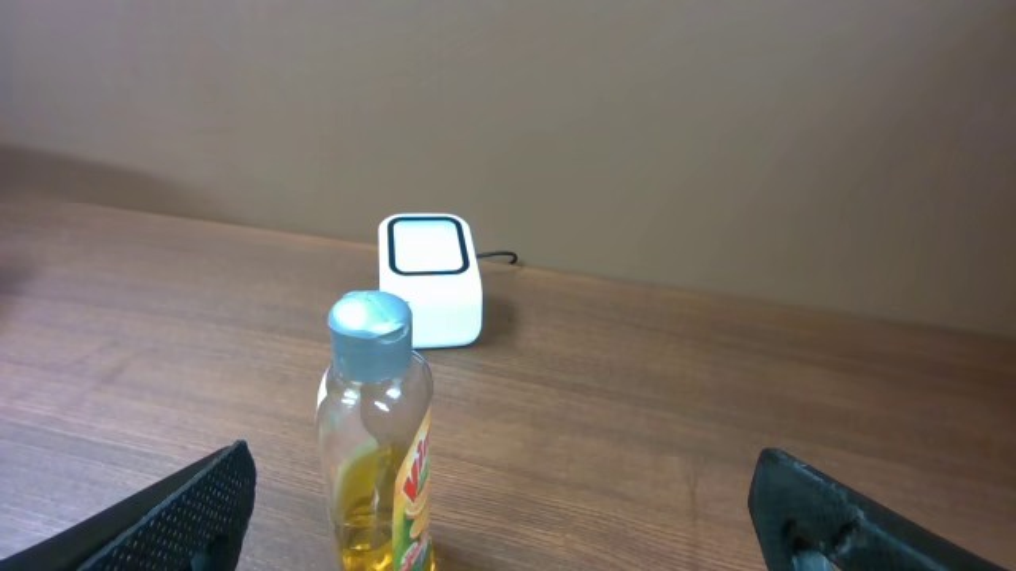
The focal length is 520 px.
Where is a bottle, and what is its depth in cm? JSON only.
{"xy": [378, 383], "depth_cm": 19.4}
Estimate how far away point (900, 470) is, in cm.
36.2
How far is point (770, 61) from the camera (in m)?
0.50
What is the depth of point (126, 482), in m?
0.31
